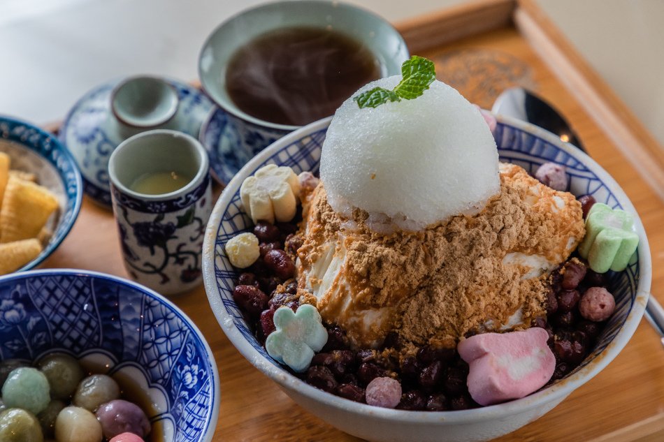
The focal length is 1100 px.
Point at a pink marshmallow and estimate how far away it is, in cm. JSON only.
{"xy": [507, 364], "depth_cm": 37.6}
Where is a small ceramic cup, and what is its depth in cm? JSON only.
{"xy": [161, 214], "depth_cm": 44.9}
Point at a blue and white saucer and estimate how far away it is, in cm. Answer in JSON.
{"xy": [105, 134], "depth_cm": 51.7}
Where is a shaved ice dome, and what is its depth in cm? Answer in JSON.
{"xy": [409, 159], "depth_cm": 37.8}
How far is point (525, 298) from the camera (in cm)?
39.8
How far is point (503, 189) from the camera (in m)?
0.403
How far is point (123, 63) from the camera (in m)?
0.692
